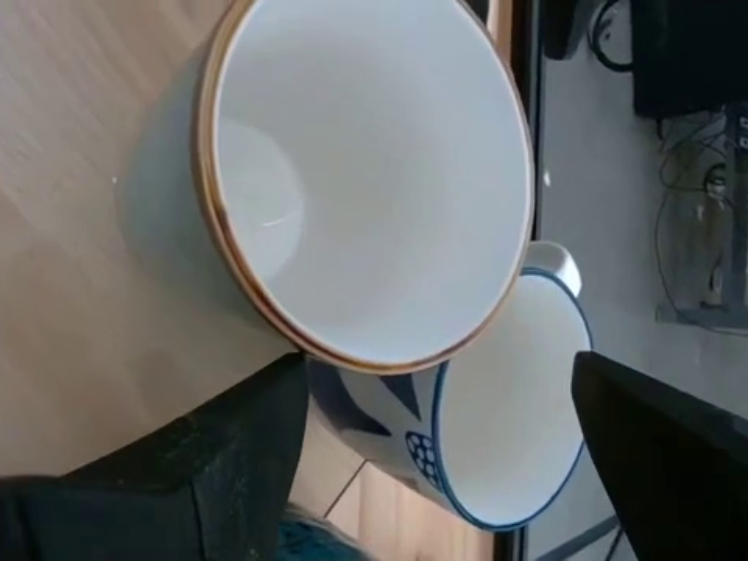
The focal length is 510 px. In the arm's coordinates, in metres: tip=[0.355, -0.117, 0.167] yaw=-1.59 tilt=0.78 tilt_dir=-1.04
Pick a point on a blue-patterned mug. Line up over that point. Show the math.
Blue-patterned mug: at (505, 407)
Spot straight below the gripper: (396, 362)
Gap right in the image ~ 0.061 m
Gap up in the image ~ -0.022 m
Image right, in the arm's axes = (cos(yaw), sin(yaw)) = (cos(-1.59), sin(-1.59)) = (-0.019, -1.000)
Image up, in the arm's axes = (-sin(yaw), cos(yaw)) = (1.000, -0.019)
Move = gap right * image right + gap up * image up = 0.061 * (-0.019, -1.000) + (-0.022) * (1.000, -0.019) = (-0.023, -0.061) m
Goal = tip + move = (0.355, -0.117) + (-0.023, -0.061) = (0.332, -0.178) m
Length of the move = sqrt((-0.023)**2 + (-0.061)**2) = 0.065 m
Lined up already (within 0.02 m)? 0.065 >= 0.02, so no
